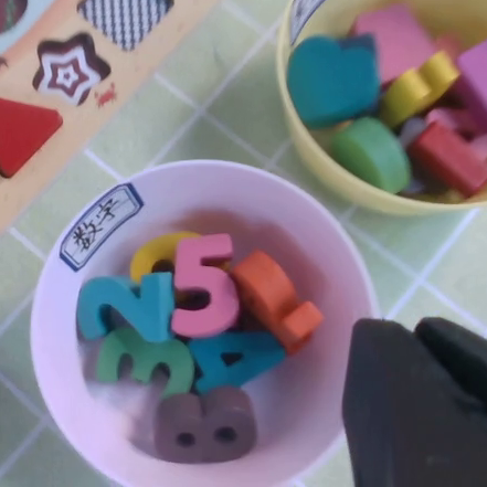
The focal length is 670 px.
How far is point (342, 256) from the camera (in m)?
0.240
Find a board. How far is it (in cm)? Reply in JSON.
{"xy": [55, 39], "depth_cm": 31.7}
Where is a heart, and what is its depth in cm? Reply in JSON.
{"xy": [332, 78], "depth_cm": 26.7}
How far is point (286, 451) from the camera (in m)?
0.234
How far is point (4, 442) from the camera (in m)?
0.273
